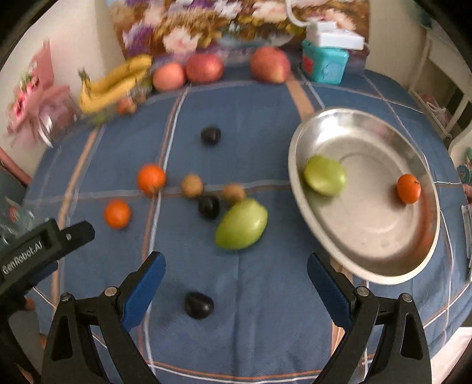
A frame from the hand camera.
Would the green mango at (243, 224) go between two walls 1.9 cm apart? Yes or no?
no
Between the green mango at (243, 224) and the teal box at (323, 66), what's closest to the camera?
the green mango
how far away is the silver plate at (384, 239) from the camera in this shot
15.3 cm
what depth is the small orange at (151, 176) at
18.9 cm
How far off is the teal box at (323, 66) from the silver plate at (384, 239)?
30.7 cm
